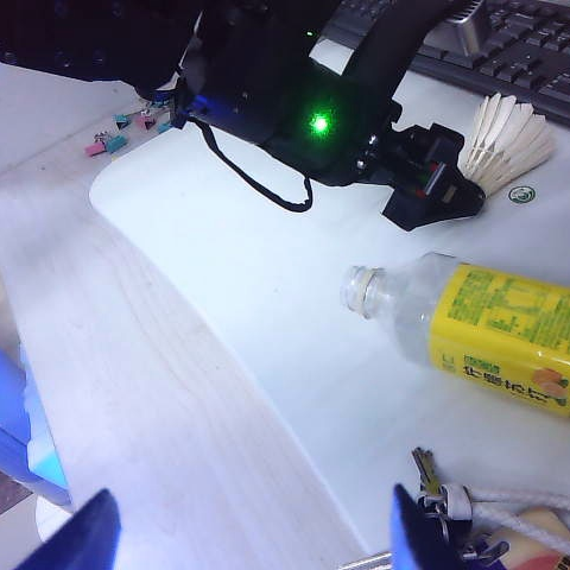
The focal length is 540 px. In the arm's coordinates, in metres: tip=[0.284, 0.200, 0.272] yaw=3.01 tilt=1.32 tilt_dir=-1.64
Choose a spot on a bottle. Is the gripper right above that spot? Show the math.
Bottle: pixel (548, 344)
Where the gripper would land: below the picture
Error right in the picture ≈ 0.094 m
Error up in the picture ≈ 0.121 m
Picture right, in the arm's axes = (cos(yaw), sin(yaw)) = (cos(3.01), sin(3.01)) = (-0.991, 0.131)
Picture up, in the arm's axes = (-sin(yaw), cos(yaw)) = (-0.131, -0.991)
Move = error right · picture right + error up · picture up = 0.094 · (-0.991, 0.131) + 0.121 · (-0.131, -0.991) = (-0.109, -0.108) m
New position = tip + move = (0.284, 0.200) + (-0.109, -0.108) = (0.175, 0.092) m
Length of the move = √((-0.109)² + (-0.108)²) = 0.153 m
Lined up (within 0.02 m)? 0.153 ≥ 0.02, so no
